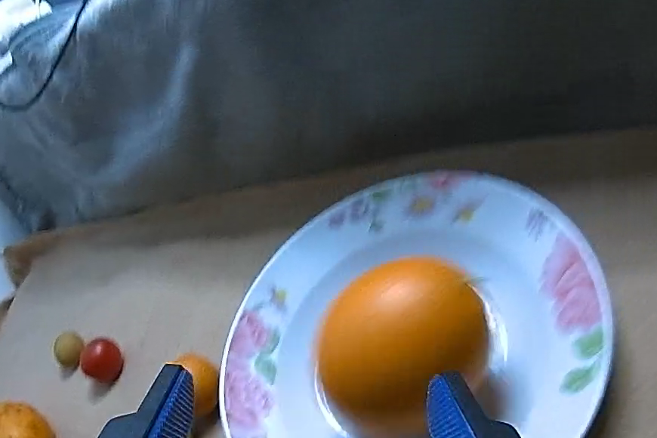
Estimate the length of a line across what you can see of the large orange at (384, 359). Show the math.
True size ~ 6.6 cm
Endpoints: (333, 406), (469, 284)
Size in the image = sqrt((469 - 333)**2 + (406 - 284)**2) = 183 px
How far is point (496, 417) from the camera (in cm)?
16.8
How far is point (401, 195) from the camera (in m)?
0.240
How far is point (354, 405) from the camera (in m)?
0.159
